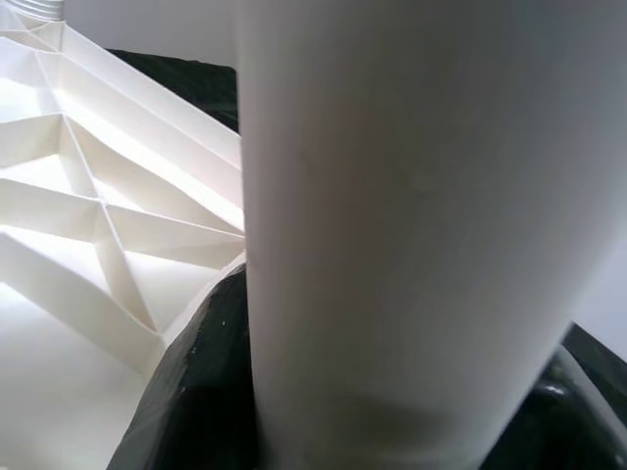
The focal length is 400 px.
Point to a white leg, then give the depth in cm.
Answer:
[402, 235], 5.1 cm

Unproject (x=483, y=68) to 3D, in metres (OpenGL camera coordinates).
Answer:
(0.019, 0.018, -0.044)

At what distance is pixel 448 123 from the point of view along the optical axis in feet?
0.15

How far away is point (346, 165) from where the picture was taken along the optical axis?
51 mm

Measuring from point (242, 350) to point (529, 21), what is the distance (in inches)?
2.19

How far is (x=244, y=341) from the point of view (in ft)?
0.20

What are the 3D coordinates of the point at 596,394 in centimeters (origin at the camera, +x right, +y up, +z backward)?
(4.4, -2.6, -6.1)

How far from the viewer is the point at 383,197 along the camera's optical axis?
5.0cm

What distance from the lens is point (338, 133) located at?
5.0cm

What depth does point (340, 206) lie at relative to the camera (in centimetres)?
5.3

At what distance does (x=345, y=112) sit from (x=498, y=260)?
0.03 metres

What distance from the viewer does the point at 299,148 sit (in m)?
0.05

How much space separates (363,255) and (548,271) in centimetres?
2.7

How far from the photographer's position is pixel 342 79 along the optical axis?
0.05 metres
